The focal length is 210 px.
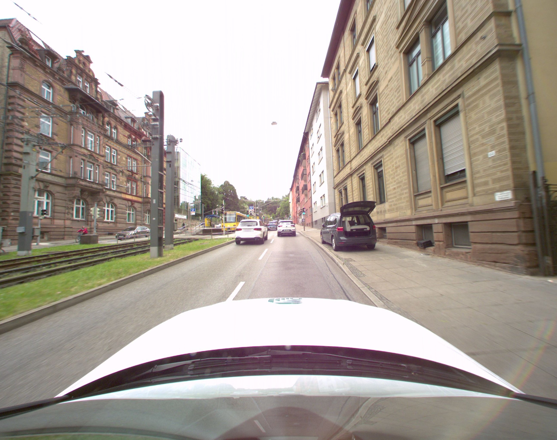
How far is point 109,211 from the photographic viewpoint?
29.2 m

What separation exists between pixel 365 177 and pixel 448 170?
19.2 feet

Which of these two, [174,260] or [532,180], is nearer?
[532,180]

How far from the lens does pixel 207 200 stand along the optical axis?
212 ft

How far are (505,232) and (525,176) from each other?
1.28 meters

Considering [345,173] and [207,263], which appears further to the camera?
[345,173]

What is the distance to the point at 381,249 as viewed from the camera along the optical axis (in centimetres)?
891

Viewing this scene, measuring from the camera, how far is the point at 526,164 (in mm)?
4725

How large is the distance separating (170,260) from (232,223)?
1041 inches

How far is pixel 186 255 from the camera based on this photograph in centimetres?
865

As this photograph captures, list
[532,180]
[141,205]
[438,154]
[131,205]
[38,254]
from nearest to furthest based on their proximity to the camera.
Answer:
[532,180], [438,154], [38,254], [131,205], [141,205]

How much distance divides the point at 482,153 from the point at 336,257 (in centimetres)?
500

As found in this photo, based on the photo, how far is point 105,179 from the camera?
28.9 meters

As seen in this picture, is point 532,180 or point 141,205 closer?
point 532,180

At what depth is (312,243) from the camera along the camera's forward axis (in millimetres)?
13498

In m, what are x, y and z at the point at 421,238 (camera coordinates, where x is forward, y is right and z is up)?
(7.93, 5.31, -0.73)

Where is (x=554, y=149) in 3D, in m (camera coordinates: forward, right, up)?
(4.78, 6.25, 1.57)

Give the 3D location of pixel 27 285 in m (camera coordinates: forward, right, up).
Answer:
(5.25, -6.43, -1.67)

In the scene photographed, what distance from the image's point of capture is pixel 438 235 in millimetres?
6813

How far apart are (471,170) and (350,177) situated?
9.27 metres

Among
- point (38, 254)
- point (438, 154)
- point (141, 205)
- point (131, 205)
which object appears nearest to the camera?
point (438, 154)

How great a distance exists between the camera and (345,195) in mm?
16656

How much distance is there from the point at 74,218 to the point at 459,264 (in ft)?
112
